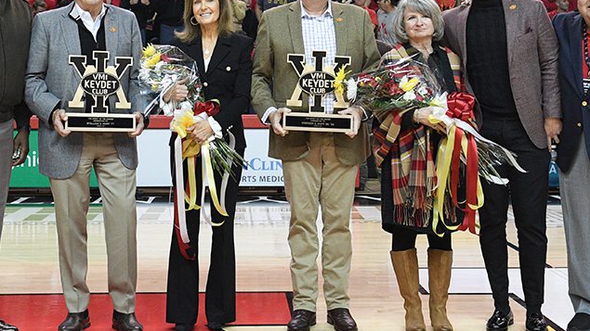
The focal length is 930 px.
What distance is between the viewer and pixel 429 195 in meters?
4.51

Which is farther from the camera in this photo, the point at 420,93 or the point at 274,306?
the point at 274,306

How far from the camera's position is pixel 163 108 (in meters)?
4.50

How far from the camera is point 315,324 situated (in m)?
4.79

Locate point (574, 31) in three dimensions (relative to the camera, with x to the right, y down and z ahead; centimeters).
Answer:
(141, -68, 477)

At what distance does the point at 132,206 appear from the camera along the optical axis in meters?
4.63

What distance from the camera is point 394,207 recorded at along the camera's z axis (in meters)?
4.57

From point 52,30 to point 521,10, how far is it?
7.57 feet

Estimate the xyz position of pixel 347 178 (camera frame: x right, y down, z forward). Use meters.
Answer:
(0.26, 0.06, 4.70)

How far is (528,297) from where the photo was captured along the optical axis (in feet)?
15.5

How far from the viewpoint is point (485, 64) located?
4673 millimetres

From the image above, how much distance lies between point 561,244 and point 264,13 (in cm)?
344

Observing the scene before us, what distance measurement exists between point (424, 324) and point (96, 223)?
4080mm

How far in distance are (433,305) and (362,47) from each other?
4.37 ft

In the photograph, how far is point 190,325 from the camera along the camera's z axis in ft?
15.1

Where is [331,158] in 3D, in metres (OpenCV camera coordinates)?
(0.18, -0.04, 4.68)

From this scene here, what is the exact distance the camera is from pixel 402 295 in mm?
4699

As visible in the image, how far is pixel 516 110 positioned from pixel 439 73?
441 mm

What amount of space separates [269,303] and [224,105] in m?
1.23
